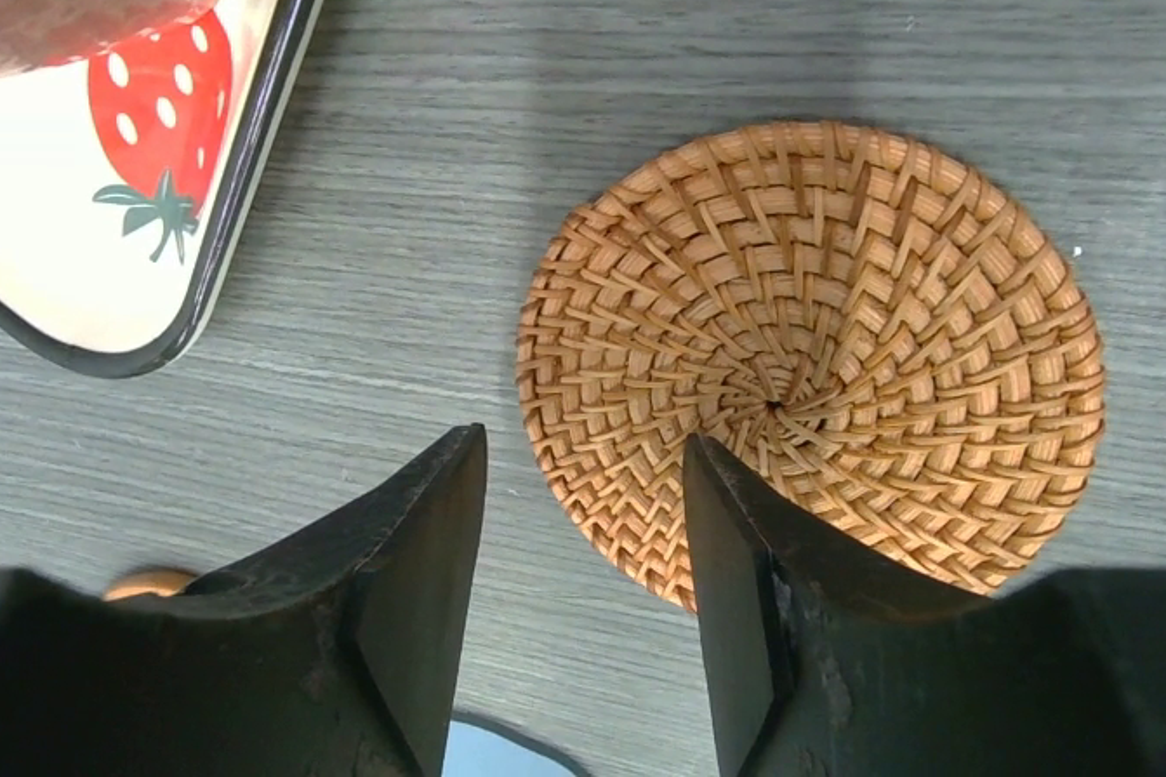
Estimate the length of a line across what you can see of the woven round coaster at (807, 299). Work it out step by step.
Actual span ≈ 10.4 cm
Edge pixels: (516, 377), (1098, 346)
Apparent span = √((1098 - 516)² + (377 - 346)²) = 583 px
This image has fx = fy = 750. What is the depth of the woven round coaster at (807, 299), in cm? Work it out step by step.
Distance from the camera = focal length · actual span / apparent span = 750 · 10.4 / 583 = 13.4 cm
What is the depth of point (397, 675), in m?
0.086
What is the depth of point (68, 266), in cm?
18.2
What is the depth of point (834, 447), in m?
0.140
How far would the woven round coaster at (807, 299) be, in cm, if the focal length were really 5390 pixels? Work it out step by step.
Distance from the camera = focal length · actual span / apparent span = 5390 · 10.4 / 583 = 96.2 cm
